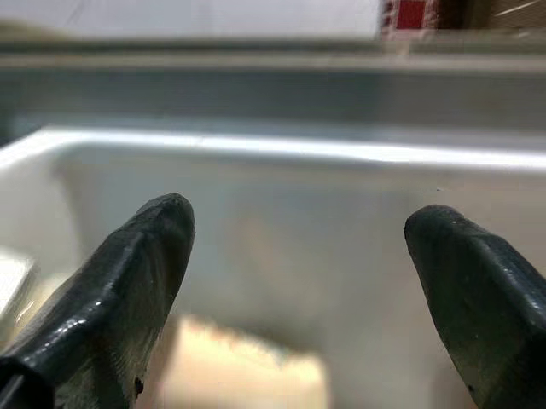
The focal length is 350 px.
viewer distance to point (496, 365) (cm) = 6.3
camera distance point (87, 152) minus point (492, 150) (cm) = 2.8
point (281, 124) observed depth (cm) = 14.8
distance camera to point (92, 167) (cm) = 16.2
camera depth of point (142, 316) (cm) = 6.7
depth at point (377, 172) (cm) = 13.7
est. distance point (142, 316) to point (377, 172) (cm) = 10.3
